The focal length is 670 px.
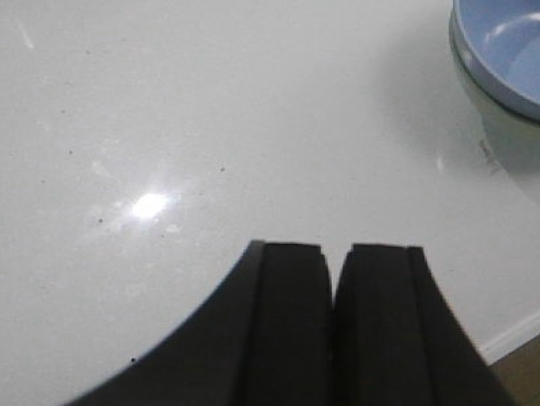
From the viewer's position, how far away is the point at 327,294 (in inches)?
4.01

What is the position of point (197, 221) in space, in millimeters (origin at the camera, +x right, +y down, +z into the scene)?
(-42, 10, 404)

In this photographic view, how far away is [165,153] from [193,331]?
347 mm

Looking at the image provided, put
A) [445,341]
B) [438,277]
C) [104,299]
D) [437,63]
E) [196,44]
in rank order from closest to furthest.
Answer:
[445,341] < [438,277] < [104,299] < [437,63] < [196,44]

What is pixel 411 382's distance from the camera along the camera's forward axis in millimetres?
80

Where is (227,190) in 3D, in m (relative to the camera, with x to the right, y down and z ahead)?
(-0.025, -0.008, 0.409)

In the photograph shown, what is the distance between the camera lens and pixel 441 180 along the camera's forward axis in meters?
0.39

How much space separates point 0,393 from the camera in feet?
1.25

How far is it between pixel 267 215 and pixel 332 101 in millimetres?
88

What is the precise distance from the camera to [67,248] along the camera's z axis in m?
0.41

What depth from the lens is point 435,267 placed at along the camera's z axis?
0.37m

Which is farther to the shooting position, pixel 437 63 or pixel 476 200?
pixel 437 63

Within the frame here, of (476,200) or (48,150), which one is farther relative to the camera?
(48,150)

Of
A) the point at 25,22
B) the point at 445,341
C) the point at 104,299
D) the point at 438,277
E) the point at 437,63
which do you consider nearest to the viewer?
the point at 445,341

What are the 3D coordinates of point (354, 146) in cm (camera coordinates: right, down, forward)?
(5.2, -3.5, 40.8)

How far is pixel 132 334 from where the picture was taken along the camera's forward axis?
0.38 metres

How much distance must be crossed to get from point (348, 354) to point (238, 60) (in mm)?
380

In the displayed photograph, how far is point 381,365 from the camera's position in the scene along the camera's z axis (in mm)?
83

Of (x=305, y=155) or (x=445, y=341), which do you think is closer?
(x=445, y=341)

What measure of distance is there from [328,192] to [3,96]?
235mm

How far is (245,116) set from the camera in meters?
0.43

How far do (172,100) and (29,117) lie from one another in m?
0.10
